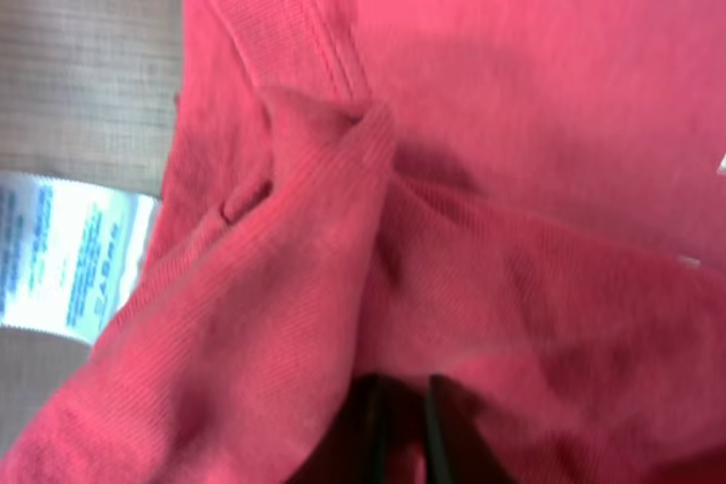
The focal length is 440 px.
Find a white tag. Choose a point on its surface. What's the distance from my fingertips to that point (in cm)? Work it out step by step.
Where the fingertips would meet: at (402, 398), depth ~ 9.5 cm
White tag: at (63, 229), depth ~ 9.4 cm
Forward = object depth - fingertip depth = 9.4 - 9.5 = -0.1 cm
Right of the fingertips ~ -7.3 cm
Down from the fingertips ~ -3.7 cm
Distance = sqrt(forward**2 + right**2 + down**2) = sqrt((-0.1)**2 + (-7.3)**2 + (-3.7)**2) = 8.2 cm
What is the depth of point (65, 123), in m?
0.093
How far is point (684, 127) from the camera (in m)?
0.095
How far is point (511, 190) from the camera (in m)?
0.097
